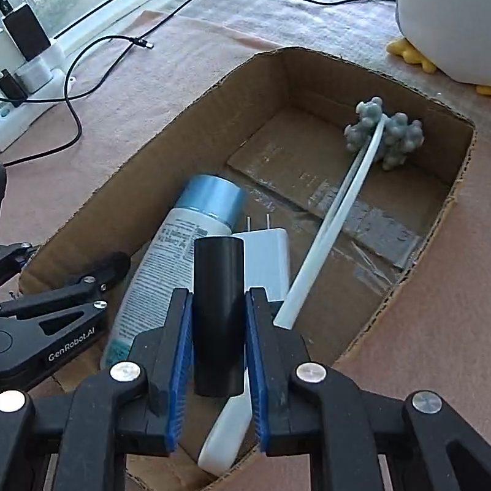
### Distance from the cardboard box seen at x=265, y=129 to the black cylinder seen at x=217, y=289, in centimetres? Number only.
20.9

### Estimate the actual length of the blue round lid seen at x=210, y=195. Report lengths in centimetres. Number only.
4.1

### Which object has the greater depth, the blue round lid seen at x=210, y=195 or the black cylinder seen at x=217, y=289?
blue round lid

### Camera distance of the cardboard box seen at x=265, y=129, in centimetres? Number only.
30.1

